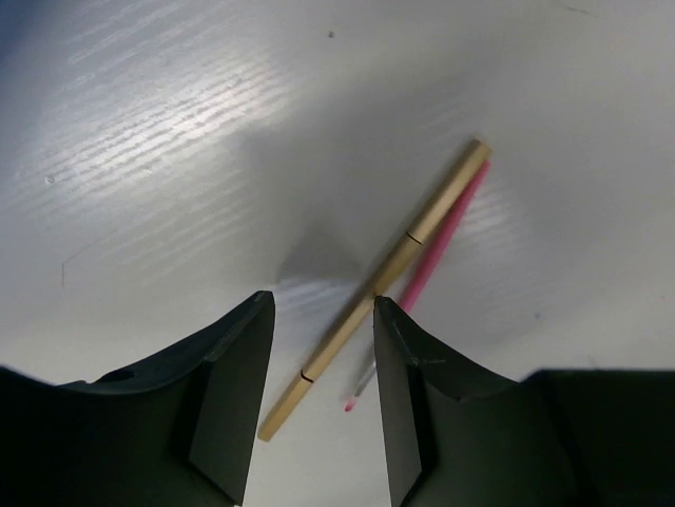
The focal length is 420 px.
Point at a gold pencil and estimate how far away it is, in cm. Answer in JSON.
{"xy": [477, 152], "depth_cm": 14.2}
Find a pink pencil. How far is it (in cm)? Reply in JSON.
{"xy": [448, 226], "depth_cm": 15.3}
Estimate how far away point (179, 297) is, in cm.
15.9
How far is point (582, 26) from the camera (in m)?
0.128
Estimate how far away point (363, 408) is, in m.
0.187
